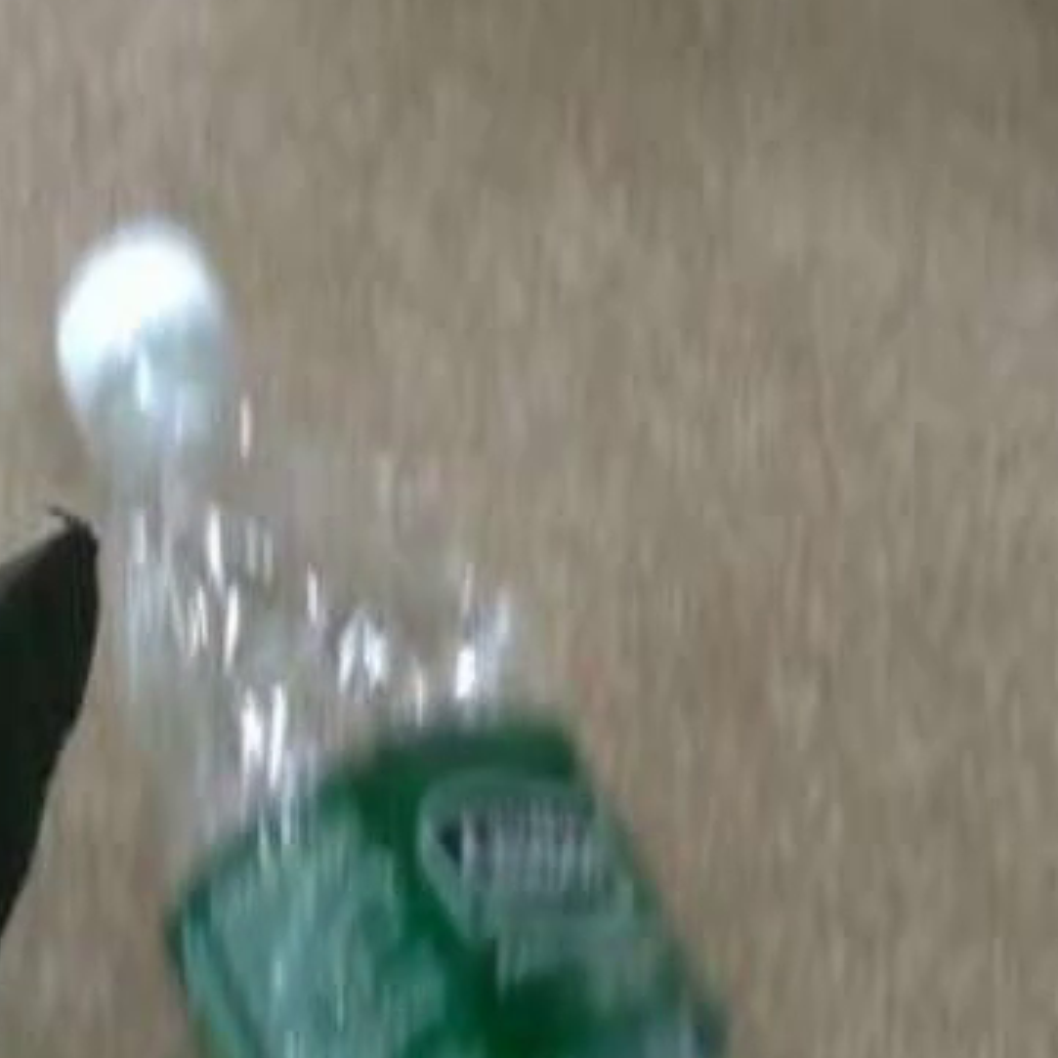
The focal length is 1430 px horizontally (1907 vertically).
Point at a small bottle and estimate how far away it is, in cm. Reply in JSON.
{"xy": [461, 1030], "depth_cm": 20.6}
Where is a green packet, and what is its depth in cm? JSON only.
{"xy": [432, 942], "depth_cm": 21.1}
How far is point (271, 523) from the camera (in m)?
0.295
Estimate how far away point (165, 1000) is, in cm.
23.4
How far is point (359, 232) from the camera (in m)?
0.358
